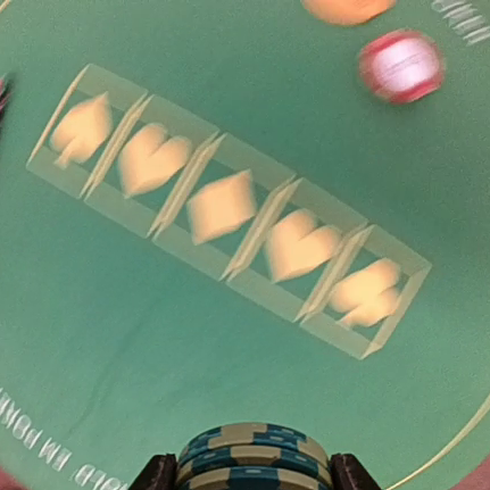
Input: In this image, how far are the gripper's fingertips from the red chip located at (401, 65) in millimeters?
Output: 203
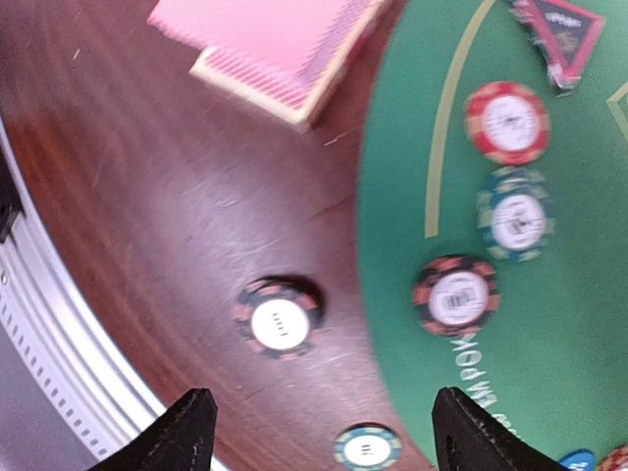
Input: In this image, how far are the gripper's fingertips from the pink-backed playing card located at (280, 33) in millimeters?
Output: 141
